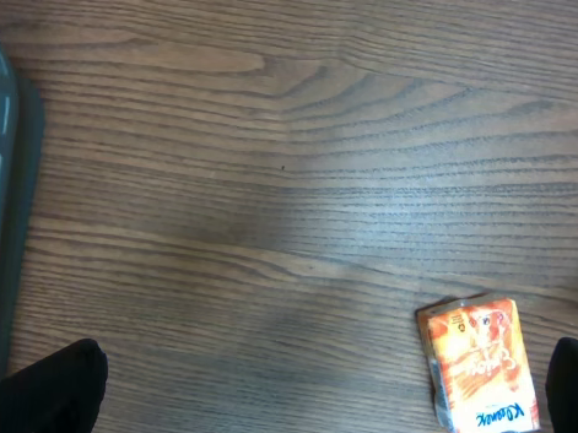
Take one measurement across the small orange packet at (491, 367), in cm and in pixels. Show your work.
Real size ≈ 5.2 cm
Edges: (433, 379), (526, 360)
Apparent size = √((526 - 433)² + (379 - 360)²) = 95 px
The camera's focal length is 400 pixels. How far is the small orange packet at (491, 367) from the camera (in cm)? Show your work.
Depth = focal length · real size / apparent size = 400 · 5.2 / 95 = 21.9 cm
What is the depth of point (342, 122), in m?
0.252
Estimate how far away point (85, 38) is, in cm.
25.2
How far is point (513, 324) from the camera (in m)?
0.221
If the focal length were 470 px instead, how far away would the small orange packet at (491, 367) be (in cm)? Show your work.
Depth = focal length · real size / apparent size = 470 · 5.2 / 95 = 25.7 cm
